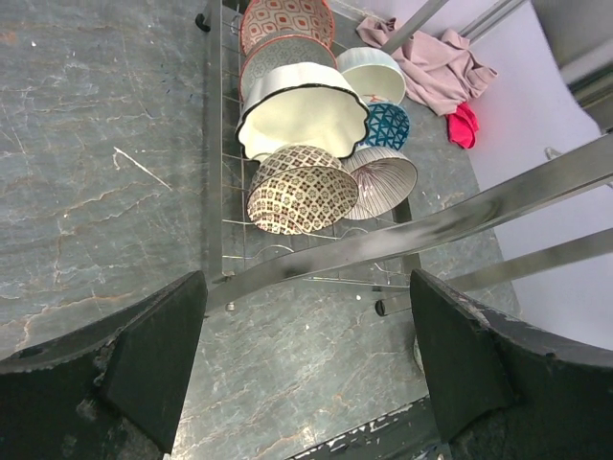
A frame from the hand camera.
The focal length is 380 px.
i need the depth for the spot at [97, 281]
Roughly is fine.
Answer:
33 cm
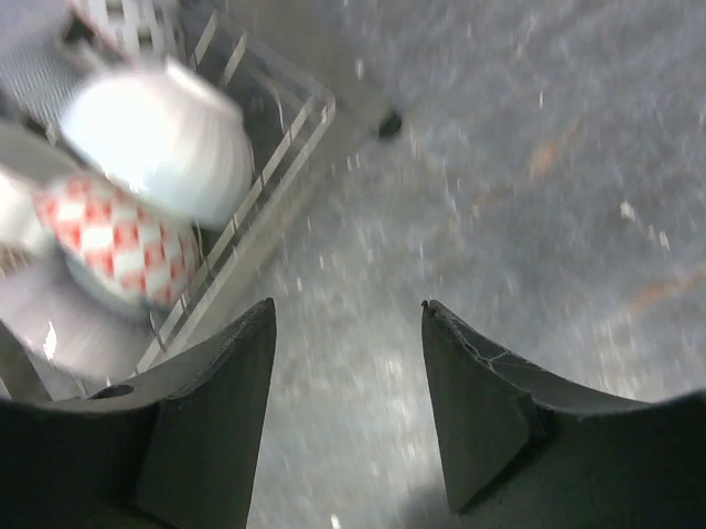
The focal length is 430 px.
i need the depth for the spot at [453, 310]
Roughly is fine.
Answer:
29 cm
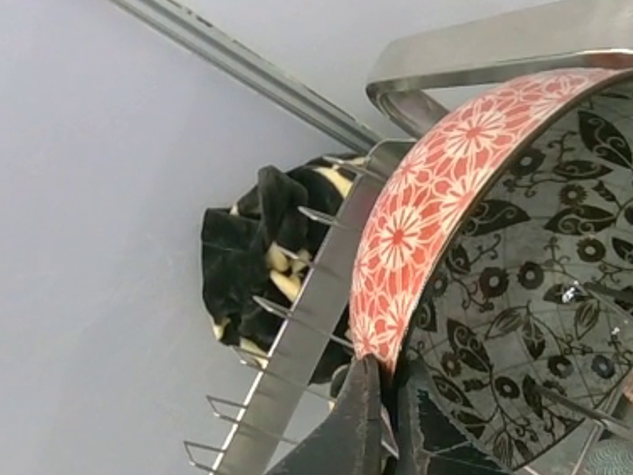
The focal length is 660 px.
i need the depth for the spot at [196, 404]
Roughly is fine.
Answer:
86 cm
